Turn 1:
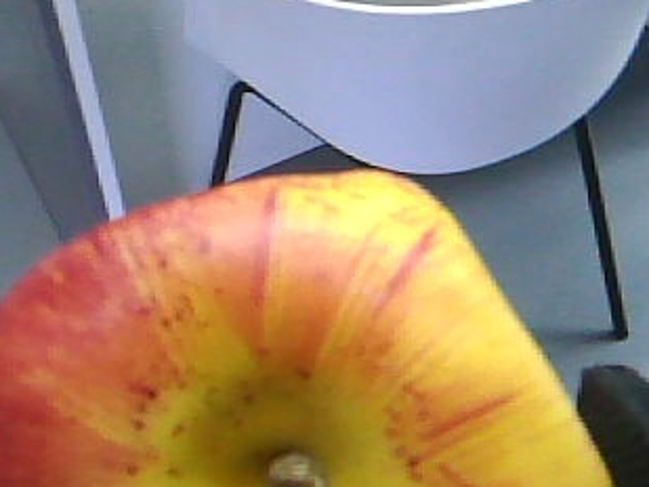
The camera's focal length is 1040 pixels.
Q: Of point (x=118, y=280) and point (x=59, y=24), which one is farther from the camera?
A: point (x=59, y=24)
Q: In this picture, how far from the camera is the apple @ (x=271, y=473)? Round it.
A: 0.11 m
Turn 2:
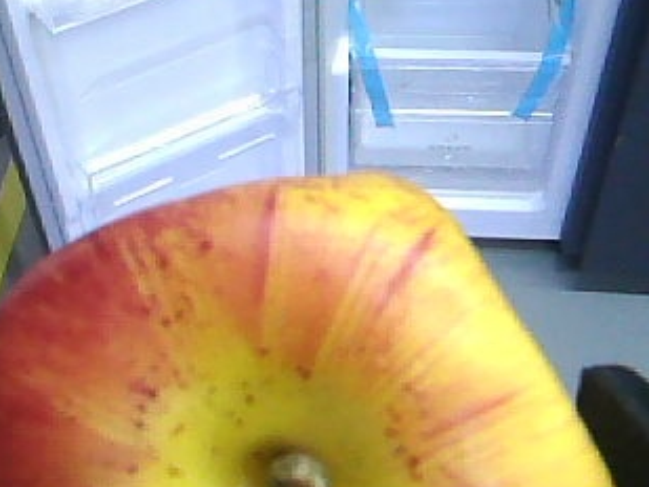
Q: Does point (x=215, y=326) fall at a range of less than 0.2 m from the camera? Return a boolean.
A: true
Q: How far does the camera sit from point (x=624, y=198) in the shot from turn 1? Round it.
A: 1.68 m
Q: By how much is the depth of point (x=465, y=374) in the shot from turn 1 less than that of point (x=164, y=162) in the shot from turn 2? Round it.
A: 1.07 m
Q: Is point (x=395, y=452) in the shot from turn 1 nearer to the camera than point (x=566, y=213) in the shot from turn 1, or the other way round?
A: point (x=395, y=452) in the shot from turn 1
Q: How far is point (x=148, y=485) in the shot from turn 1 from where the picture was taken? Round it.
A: 0.10 m
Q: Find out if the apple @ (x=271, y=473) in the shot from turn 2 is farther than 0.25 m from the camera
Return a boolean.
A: false
